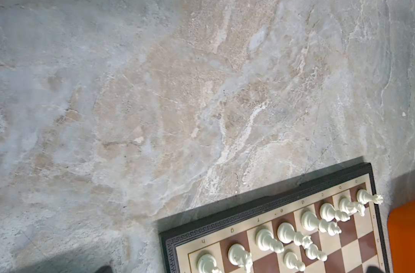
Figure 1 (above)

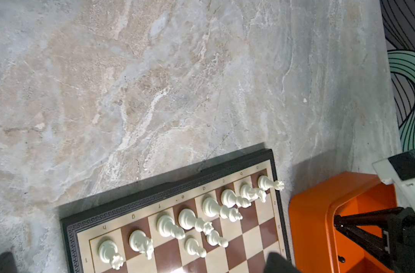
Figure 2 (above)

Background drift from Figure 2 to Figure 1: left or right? Right.
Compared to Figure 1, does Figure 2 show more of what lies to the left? No.
